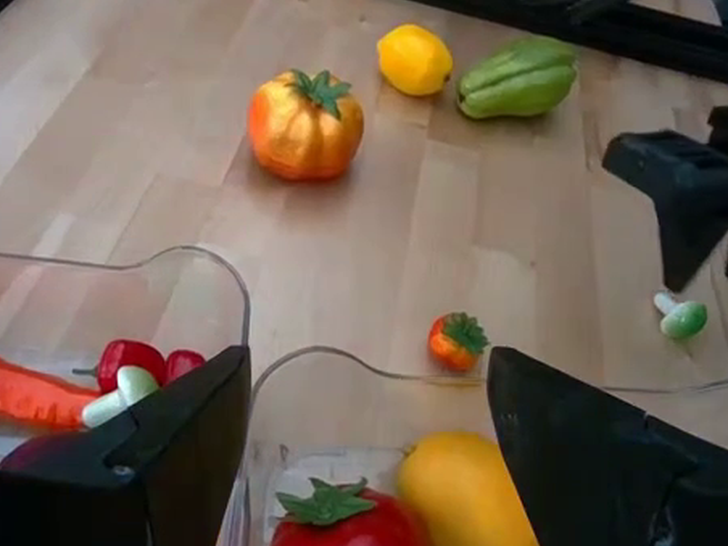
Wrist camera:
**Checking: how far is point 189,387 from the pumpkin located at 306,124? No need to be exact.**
around 285 mm

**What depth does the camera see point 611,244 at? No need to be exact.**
around 404 mm

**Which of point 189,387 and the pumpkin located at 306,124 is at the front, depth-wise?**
point 189,387

